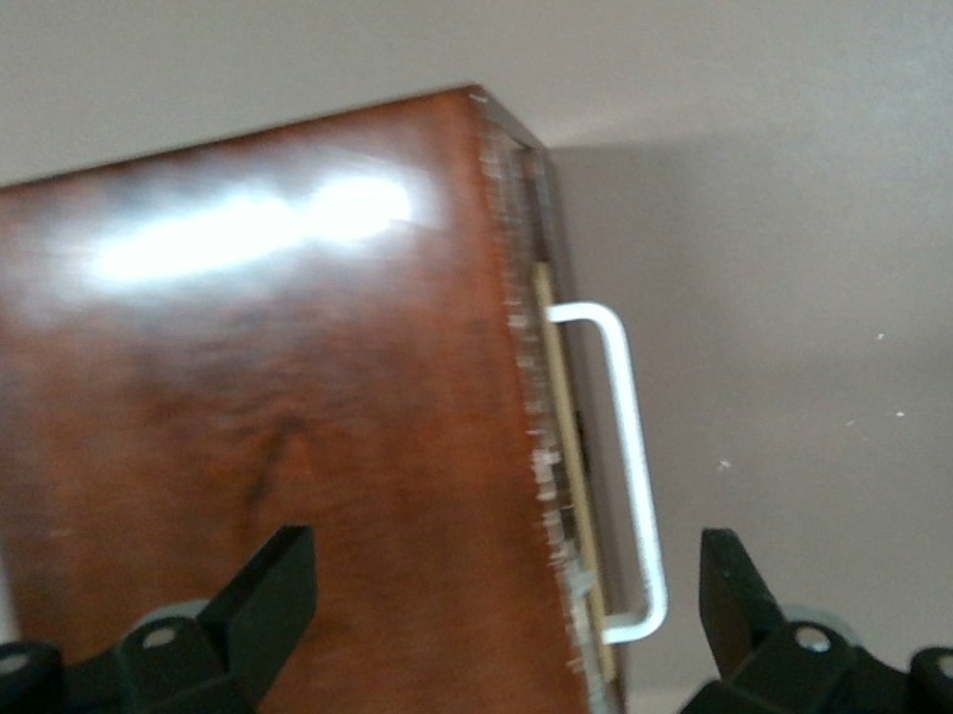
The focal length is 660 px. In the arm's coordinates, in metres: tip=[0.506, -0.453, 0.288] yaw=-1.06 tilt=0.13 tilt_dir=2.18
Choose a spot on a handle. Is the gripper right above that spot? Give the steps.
Handle: pixel (623, 628)
Going straight down, the gripper lands at: (553, 446)
Gap right in the image ~ 0.026 m
Gap up in the image ~ -0.105 m
Image right, in the arm's axes = (cos(yaw), sin(yaw)) = (cos(-1.06), sin(-1.06)) = (0.489, -0.872)
Image up, in the arm's axes = (-sin(yaw), cos(yaw)) = (0.872, 0.489)
Move = gap right * image right + gap up * image up = 0.026 * (0.489, -0.872) + (-0.105) * (0.872, 0.489) = (-0.079, -0.074) m
Goal = tip + move = (0.506, -0.453) + (-0.079, -0.074) = (0.427, -0.527) m
Length of the move = sqrt((-0.079)**2 + (-0.074)**2) = 0.108 m
Lined up (within 0.02 m)? 0.108 >= 0.02, so no
